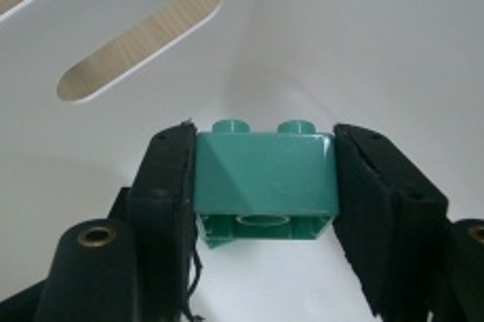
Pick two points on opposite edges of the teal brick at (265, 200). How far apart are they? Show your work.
Physical size ≈ 2.5 cm
Endpoints: (261, 133), (268, 238)
Apparent size = √((268 - 261)² + (238 - 133)²) = 105 px
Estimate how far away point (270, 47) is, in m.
0.27
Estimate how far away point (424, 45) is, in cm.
21.3
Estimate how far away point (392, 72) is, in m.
0.24
